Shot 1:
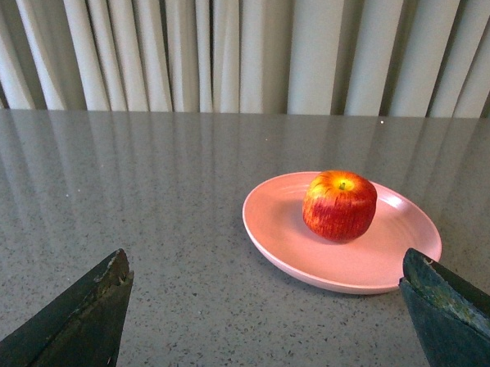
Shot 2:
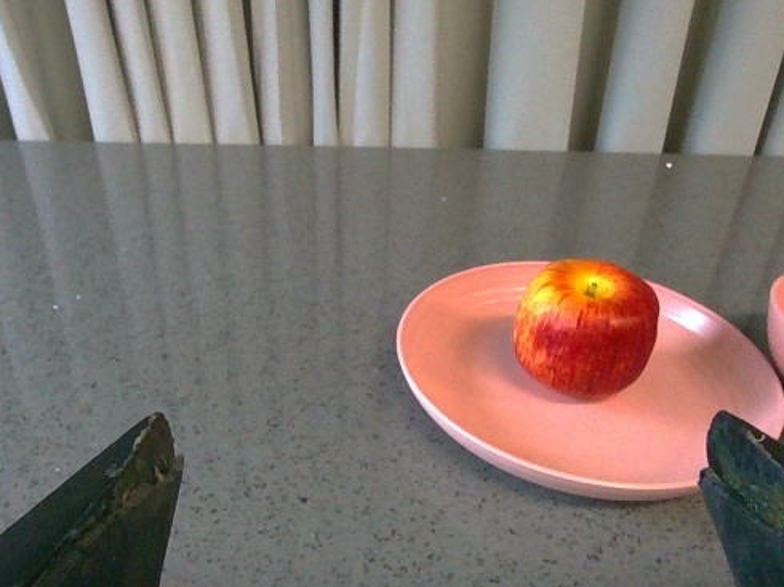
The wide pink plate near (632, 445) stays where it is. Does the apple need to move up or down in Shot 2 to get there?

Down

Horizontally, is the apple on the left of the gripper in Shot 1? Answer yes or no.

No

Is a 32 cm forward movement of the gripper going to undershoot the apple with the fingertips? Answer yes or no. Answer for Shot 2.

No

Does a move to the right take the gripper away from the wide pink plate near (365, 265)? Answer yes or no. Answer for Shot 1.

No

